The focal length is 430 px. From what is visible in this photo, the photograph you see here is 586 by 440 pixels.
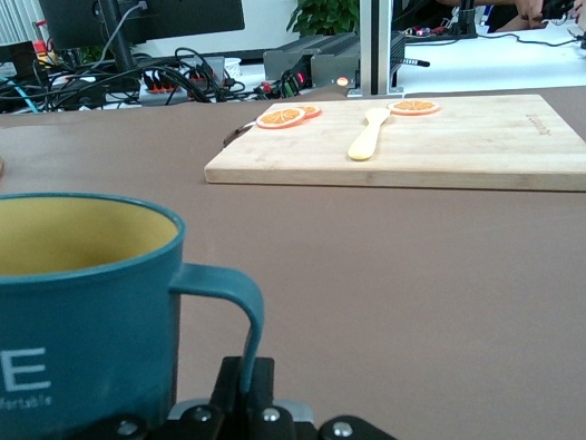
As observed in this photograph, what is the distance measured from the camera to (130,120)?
0.672 metres

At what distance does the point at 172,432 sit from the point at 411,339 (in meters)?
0.141

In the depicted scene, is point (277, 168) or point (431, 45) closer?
point (277, 168)

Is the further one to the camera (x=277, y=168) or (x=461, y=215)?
(x=277, y=168)

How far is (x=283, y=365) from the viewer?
20.5 cm

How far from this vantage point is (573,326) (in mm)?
214

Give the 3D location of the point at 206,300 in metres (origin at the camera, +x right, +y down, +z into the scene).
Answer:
(-0.052, 0.048, 0.254)

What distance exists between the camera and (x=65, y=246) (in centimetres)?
15.2

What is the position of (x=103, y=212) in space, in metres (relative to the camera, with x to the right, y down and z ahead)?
(-0.070, -0.003, 0.155)

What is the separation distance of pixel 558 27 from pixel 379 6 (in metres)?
0.830

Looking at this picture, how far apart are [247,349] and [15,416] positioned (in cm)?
6.2

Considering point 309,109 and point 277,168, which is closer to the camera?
point 277,168

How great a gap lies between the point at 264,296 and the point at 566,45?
971 mm

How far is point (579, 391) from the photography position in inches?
7.12

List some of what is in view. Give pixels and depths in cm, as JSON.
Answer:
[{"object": "handle", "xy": [254, 301], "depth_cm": 12.5}, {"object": "cup", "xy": [36, 343], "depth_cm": 8.9}]

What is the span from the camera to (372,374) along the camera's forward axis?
0.642 feet

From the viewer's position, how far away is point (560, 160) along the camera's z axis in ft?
1.146

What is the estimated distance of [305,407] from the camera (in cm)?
17.1
